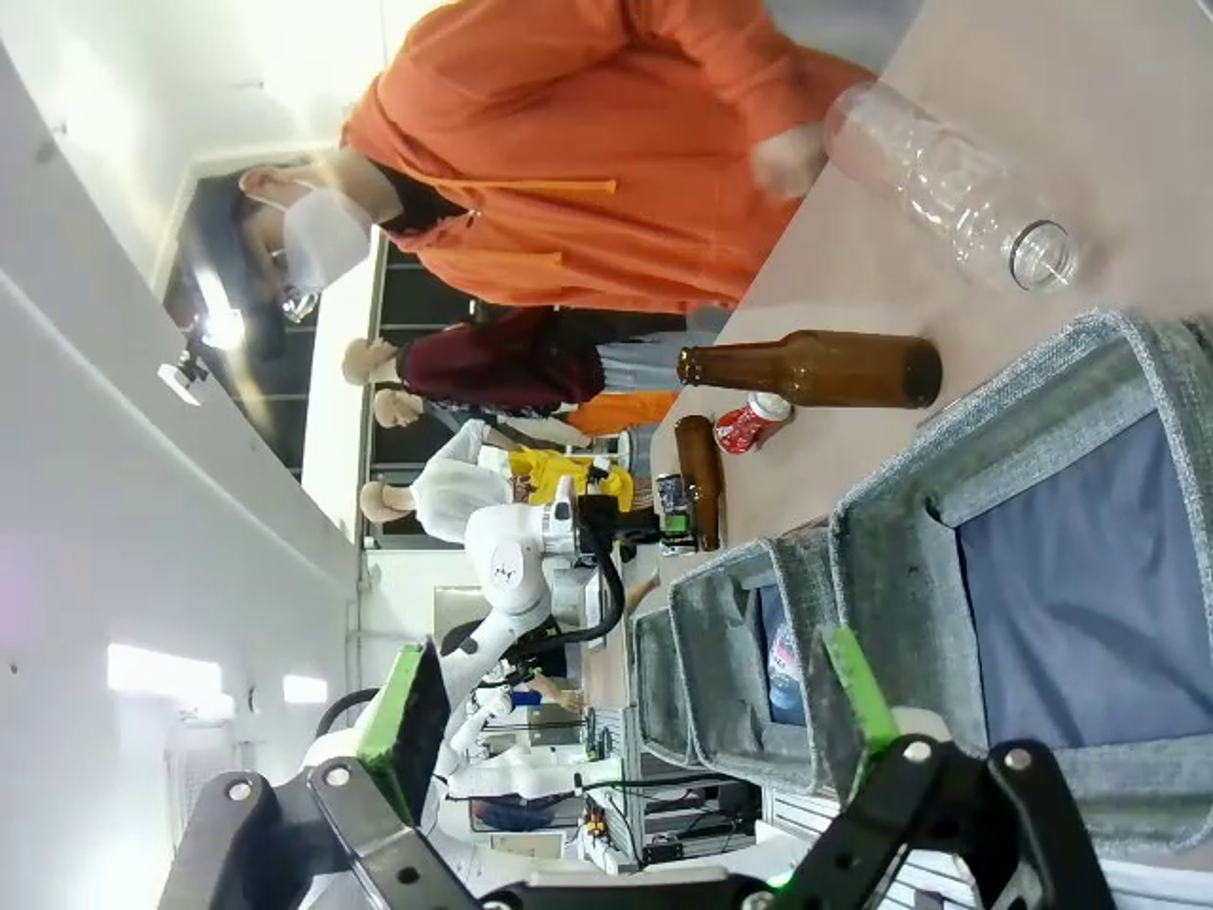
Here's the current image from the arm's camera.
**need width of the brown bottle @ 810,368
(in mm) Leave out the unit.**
51

